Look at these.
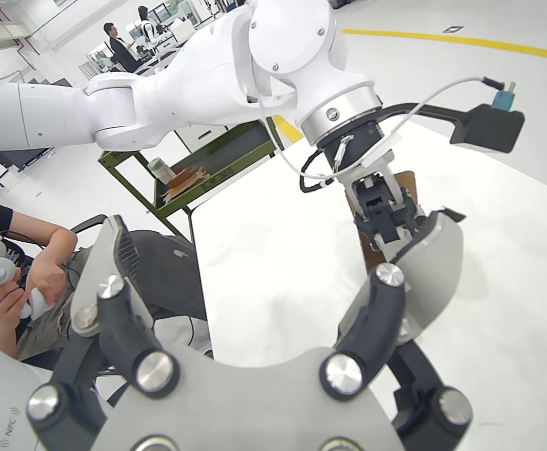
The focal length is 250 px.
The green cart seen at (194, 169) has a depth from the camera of 109.6 centimetres.
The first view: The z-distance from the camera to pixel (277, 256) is 50.6 centimetres.
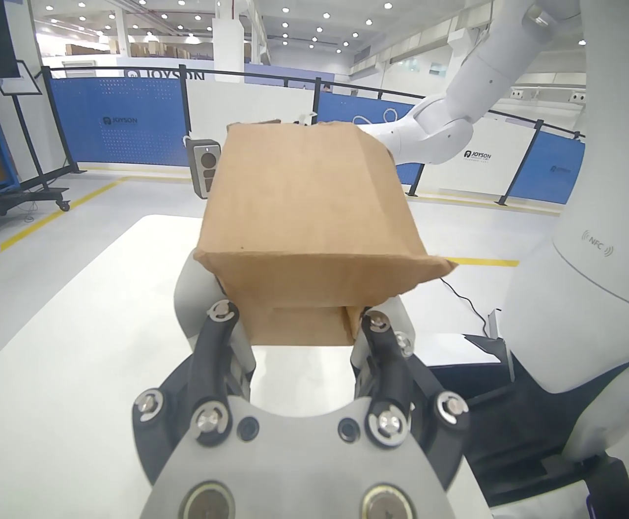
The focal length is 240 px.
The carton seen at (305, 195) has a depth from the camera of 8.3 centimetres.
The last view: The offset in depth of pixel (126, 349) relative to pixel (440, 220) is -226.2 centimetres.
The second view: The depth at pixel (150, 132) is 265.6 centimetres.
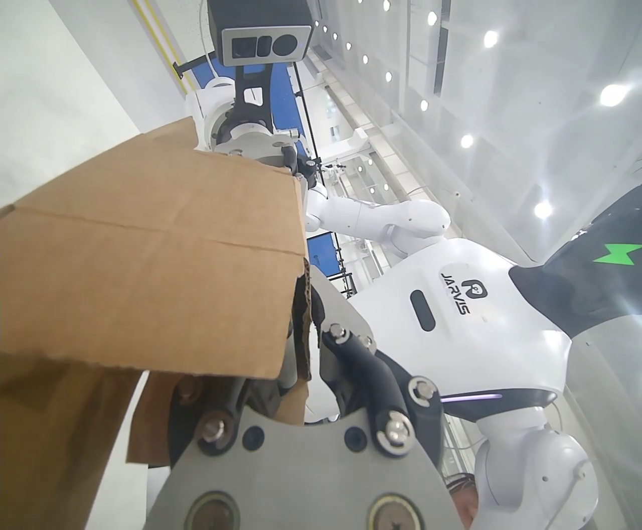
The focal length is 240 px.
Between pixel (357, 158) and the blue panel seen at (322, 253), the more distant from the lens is pixel (357, 158).
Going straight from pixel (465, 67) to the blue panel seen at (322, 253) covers 405.0 centimetres.
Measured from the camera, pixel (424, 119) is 501.3 centimetres away.
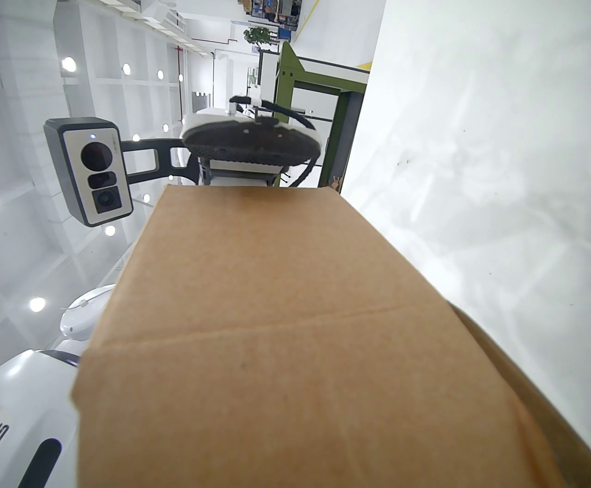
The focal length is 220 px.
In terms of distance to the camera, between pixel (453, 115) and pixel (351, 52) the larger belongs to pixel (351, 52).
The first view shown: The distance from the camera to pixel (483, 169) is 42.1 centimetres.
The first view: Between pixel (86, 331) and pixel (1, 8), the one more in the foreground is pixel (86, 331).
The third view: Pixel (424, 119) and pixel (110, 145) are 621.5 centimetres apart.
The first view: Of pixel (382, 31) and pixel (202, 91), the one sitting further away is pixel (382, 31).
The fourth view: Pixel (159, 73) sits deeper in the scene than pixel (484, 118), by 510.4 centimetres.
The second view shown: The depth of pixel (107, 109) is 247.2 centimetres.
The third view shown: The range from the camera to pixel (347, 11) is 526.1 centimetres.
